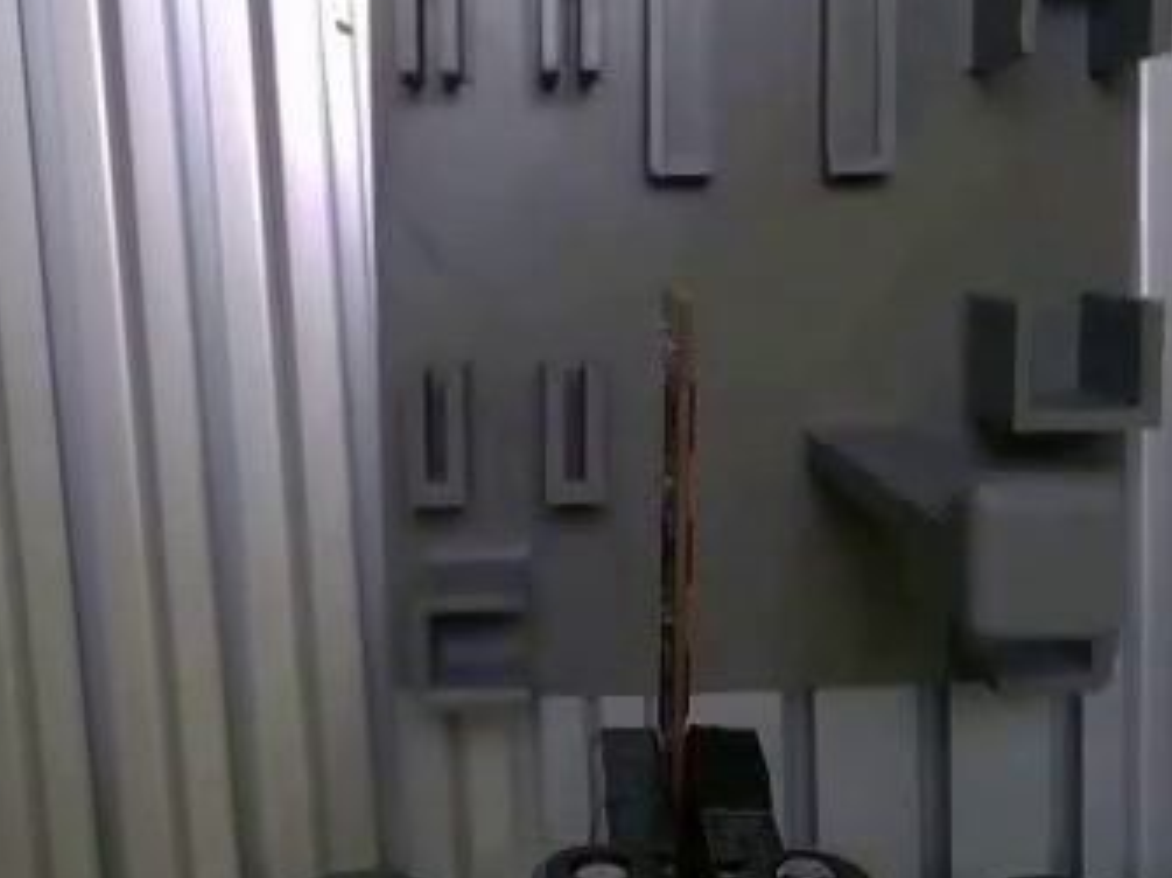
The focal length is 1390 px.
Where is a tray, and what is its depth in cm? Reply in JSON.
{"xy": [844, 253], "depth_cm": 37.3}
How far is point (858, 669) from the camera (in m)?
0.39
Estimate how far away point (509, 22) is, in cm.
36.1
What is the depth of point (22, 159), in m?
0.37
